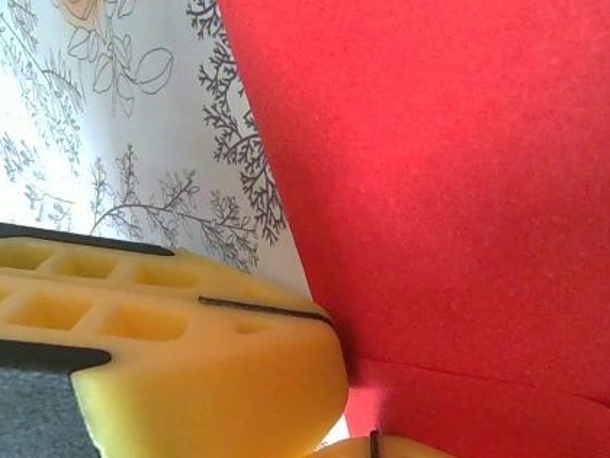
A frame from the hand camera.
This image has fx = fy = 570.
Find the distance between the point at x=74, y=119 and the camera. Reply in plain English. 17.7 centimetres from the camera.
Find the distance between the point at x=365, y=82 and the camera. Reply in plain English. 7.3 centimetres from the camera.
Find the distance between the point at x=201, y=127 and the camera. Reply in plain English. 11.5 centimetres from the camera.
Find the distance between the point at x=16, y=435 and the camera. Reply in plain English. 6.4 centimetres from the camera.
